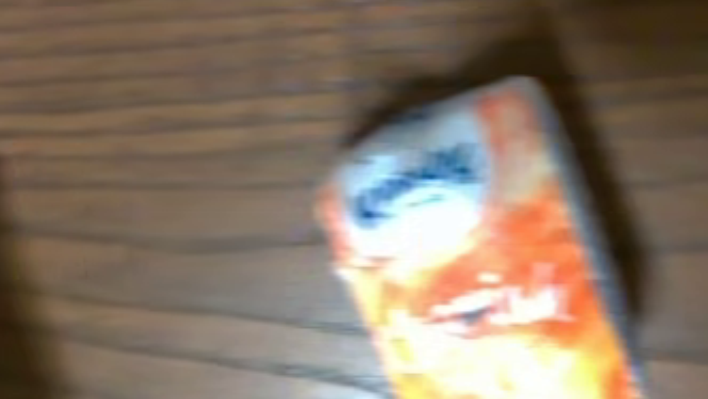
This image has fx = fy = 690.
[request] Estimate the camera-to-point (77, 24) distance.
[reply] about 18.5 cm
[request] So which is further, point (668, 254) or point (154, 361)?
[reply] point (154, 361)
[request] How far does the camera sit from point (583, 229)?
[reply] about 13.3 cm
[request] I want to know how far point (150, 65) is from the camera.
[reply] about 18.2 cm
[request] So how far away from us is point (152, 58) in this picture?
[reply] about 18.1 cm
